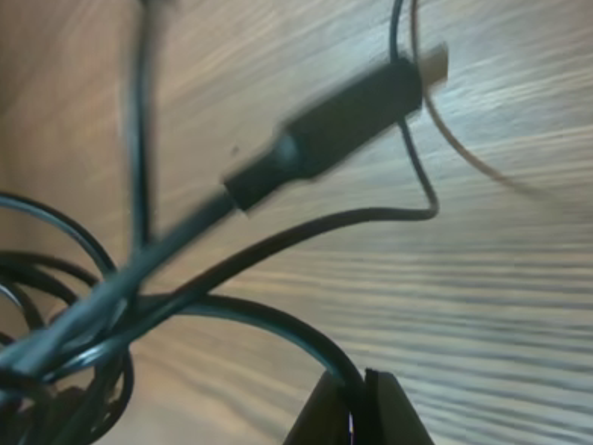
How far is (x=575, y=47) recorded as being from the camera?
162 mm

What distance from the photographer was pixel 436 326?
0.758 ft

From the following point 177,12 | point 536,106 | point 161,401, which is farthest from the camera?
point 161,401

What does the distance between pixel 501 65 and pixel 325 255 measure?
0.142 meters

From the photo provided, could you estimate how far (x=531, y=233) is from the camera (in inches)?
7.36

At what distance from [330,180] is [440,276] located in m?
0.082

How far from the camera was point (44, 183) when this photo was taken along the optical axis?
665 mm

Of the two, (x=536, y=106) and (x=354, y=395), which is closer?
(x=354, y=395)

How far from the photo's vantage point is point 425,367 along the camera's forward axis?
0.789 feet

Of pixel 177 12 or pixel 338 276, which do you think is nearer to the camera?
pixel 338 276

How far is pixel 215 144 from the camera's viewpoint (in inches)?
13.80

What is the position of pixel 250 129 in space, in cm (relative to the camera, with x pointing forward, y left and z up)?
(31.7, 2.8, 5.9)

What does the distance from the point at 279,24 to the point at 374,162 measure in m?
0.103

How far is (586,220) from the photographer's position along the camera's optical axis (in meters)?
0.170

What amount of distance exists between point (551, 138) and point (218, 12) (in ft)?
0.762

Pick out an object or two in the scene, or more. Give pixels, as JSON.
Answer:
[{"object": "plug", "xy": [356, 106]}]

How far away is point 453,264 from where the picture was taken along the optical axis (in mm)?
218

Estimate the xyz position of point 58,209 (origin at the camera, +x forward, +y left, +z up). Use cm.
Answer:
(64.0, 28.6, 1.6)
